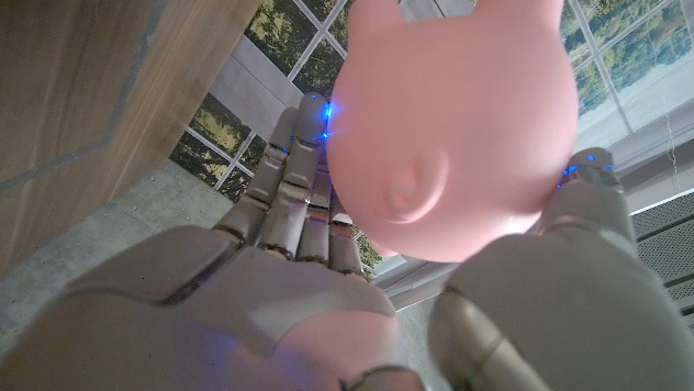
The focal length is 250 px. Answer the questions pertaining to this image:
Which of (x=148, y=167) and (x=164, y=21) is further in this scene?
(x=148, y=167)

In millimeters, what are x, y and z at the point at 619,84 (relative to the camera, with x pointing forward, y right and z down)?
(467, 527, -198)

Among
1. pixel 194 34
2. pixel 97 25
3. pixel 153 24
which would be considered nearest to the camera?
pixel 97 25

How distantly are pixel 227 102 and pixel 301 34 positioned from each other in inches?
8.47

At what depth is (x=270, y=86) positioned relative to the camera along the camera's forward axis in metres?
0.532

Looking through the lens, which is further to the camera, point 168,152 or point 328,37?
point 168,152

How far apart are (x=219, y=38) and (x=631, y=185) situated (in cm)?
89.3

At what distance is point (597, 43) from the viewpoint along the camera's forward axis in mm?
442

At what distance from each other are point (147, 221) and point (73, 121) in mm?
320

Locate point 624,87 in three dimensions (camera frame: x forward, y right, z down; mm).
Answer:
(469, 538, -193)

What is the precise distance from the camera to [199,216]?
23.76 inches

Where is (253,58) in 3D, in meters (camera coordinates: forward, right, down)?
(0.507, -0.187, -0.252)

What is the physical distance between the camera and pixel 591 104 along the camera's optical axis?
1.616ft

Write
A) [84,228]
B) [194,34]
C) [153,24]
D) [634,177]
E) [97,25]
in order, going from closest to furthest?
[97,25] < [153,24] < [194,34] < [84,228] < [634,177]

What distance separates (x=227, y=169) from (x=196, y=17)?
15.00 inches

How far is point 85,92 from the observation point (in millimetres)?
245

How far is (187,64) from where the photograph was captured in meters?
0.377

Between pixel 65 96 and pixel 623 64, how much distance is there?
80.9 cm

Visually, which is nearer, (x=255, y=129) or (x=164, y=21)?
(x=164, y=21)

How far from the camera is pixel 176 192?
1.966 ft

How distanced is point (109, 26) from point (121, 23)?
1.2 cm

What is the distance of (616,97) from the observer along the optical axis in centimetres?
48.0

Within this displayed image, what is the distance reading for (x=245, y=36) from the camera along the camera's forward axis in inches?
19.15
